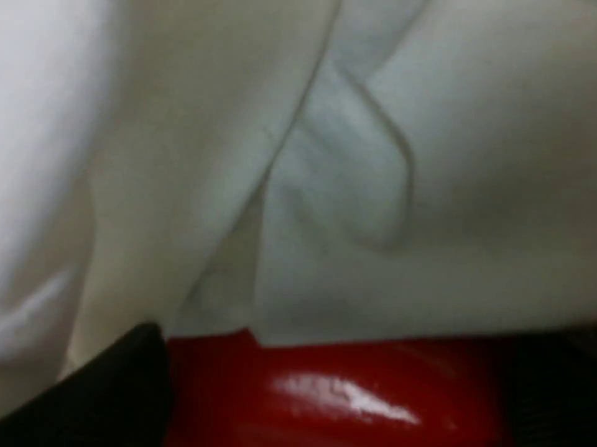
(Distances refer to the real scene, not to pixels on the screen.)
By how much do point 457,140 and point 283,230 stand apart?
0.038 metres

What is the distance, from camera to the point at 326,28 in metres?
0.110

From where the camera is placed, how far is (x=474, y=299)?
10.8cm

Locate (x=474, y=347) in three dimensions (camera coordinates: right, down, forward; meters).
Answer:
(0.036, 0.025, 0.112)

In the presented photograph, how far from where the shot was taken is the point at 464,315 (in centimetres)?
10.8

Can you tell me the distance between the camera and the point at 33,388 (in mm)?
121

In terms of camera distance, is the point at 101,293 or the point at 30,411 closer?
the point at 30,411

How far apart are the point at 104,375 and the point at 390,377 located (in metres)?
0.053

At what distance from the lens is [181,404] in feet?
0.391

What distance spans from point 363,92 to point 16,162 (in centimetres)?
7.0

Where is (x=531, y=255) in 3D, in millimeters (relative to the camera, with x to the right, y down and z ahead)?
(45, 6, 107)

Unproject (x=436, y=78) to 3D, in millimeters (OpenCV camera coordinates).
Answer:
(26, -28, 106)

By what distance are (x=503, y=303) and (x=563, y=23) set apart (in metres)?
0.054

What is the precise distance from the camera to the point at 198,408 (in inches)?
4.62

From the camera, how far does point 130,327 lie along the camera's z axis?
0.121m

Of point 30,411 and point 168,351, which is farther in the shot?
point 168,351

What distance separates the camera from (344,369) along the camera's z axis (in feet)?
0.368

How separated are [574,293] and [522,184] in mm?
23

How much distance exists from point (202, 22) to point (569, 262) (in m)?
0.087

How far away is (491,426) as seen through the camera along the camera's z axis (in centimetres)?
10.9
